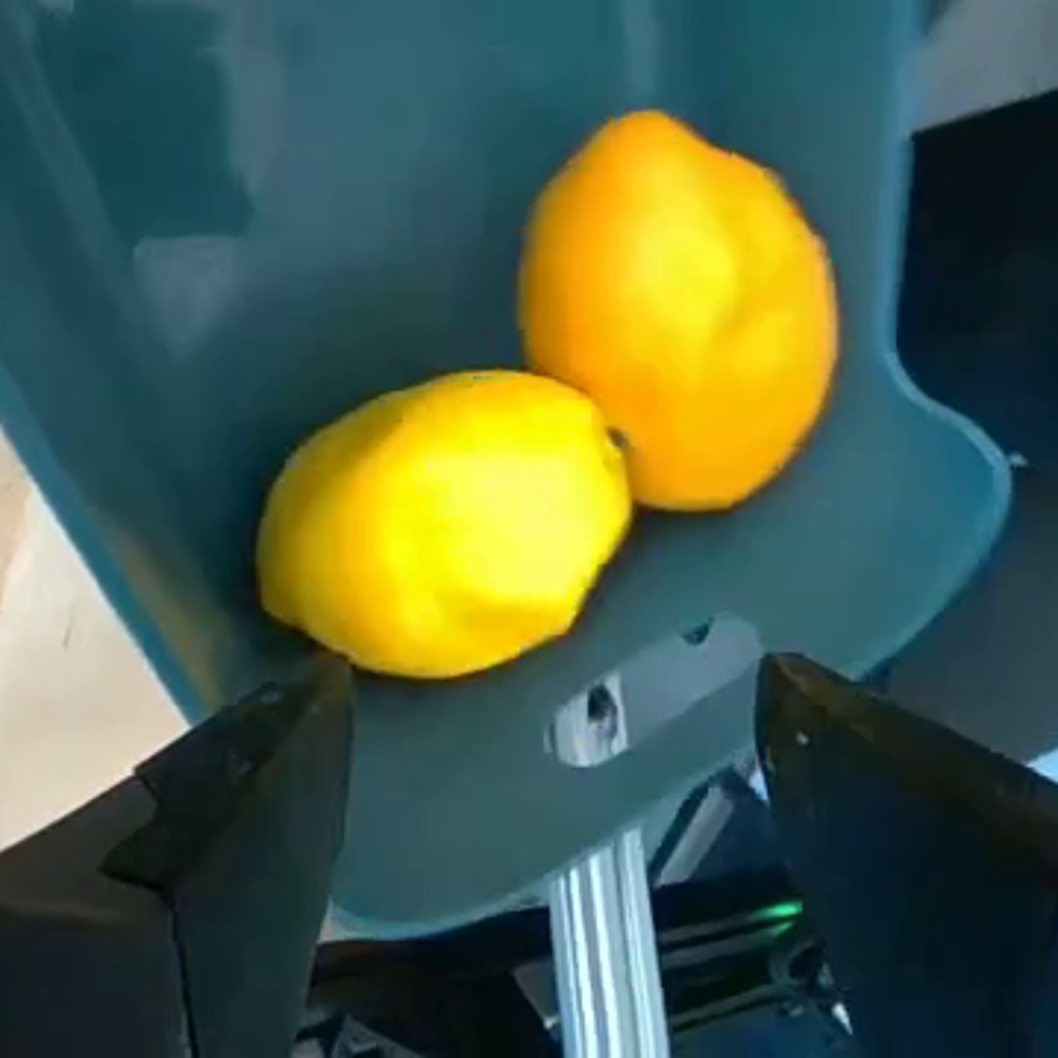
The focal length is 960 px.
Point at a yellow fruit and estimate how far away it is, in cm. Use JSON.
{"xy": [451, 498], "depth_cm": 14.9}
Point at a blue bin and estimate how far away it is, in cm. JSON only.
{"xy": [201, 189], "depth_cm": 15.4}
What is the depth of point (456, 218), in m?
0.181
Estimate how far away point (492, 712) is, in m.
0.177
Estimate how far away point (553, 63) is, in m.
0.176
